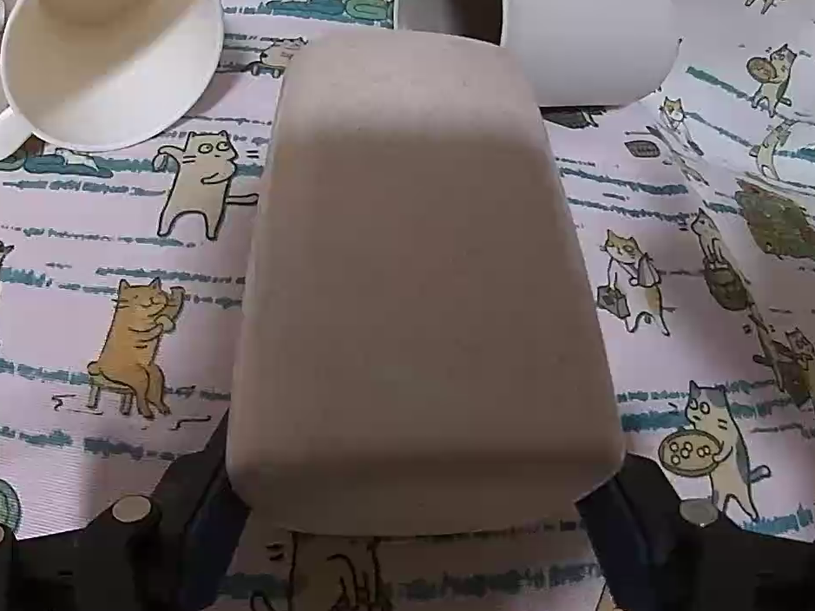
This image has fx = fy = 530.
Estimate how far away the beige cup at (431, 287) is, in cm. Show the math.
Actual span ≈ 5.8 cm
Edges: (247, 273), (593, 301)
Span in pixels = √((593 - 247)² + (301 - 273)²) = 347 px
Distance from the camera = focal length · actual span / span in pixels = 530 · 5.8 / 347 = 8.9 cm
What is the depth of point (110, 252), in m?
0.149
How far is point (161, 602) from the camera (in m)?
0.059
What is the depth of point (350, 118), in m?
0.102
